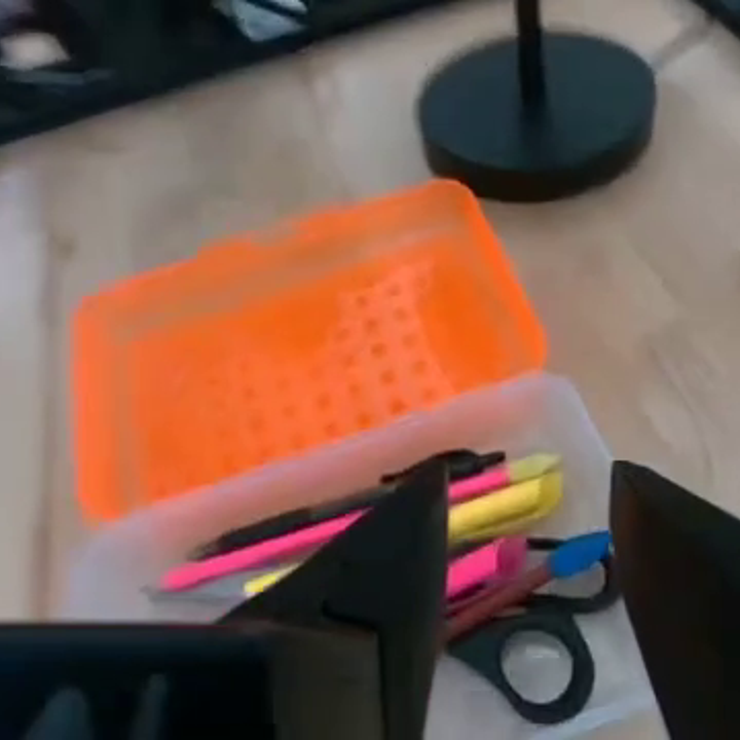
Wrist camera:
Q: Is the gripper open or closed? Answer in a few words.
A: It is open
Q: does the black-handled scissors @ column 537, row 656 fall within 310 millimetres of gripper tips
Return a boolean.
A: True
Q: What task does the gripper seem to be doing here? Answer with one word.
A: Grasping
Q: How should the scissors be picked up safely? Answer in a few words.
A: By the handles, blades closed
